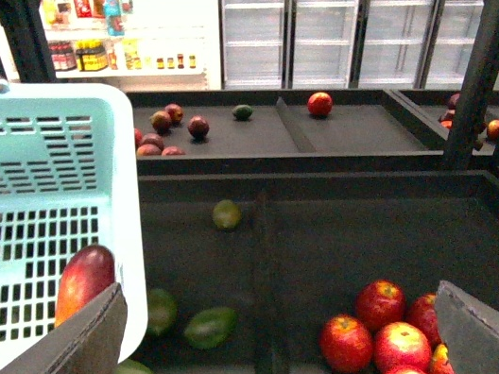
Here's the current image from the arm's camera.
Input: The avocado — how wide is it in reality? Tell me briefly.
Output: Maybe 58 mm.
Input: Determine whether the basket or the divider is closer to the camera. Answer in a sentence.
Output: I'd say the basket.
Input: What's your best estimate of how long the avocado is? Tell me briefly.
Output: Roughly 85 mm at its longest.
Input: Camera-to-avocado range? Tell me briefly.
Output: 572 mm, roughly.
